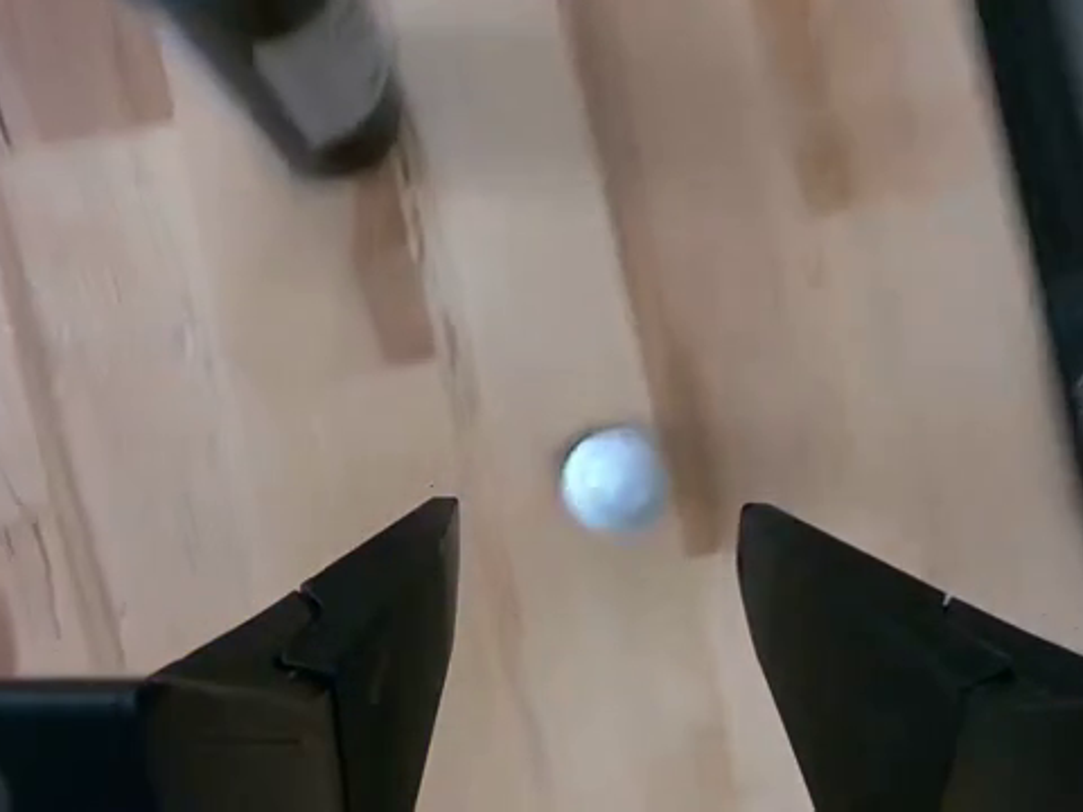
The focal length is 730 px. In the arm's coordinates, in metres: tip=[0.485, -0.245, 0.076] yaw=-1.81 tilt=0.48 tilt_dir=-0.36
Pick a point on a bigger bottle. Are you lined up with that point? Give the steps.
Bigger bottle: at (298, 53)
Spot straight below the gripper: (580, 529)
Gap right in the image ~ -0.047 m
Gap up in the image ~ 0.071 m
Image right, in the arm's axes = (cos(yaw), sin(yaw)) = (cos(-1.81), sin(-1.81)) = (-0.237, -0.972)
Image up, in the arm's axes = (-sin(yaw), cos(yaw)) = (0.972, -0.237)
Move = gap right * image right + gap up * image up = -0.047 * (-0.237, -0.972) + 0.071 * (0.972, -0.237) = (0.080, 0.029) m
New position = tip + move = (0.485, -0.245) + (0.080, 0.029) = (0.565, -0.216) m
Length of the move = sqrt(0.080**2 + 0.029**2) = 0.085 m
Lined up (within 0.02 m)? 0.085 >= 0.02, so no
